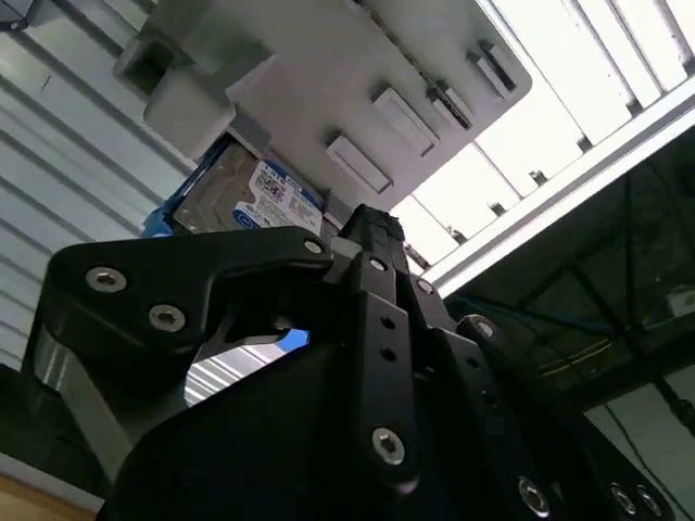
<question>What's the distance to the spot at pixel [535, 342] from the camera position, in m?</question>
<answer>Estimated at 1.465 m.</answer>
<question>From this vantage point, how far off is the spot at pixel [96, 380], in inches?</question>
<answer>Around 2.6 in.</answer>
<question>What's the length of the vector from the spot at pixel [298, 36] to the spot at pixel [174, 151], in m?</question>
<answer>My estimate is 0.132 m.</answer>
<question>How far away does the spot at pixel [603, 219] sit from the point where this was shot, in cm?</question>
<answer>Maybe 123.6 cm.</answer>
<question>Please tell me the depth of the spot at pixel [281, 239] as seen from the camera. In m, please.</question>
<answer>I'd say 0.109 m.</answer>
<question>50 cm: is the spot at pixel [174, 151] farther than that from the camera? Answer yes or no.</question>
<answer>No.</answer>
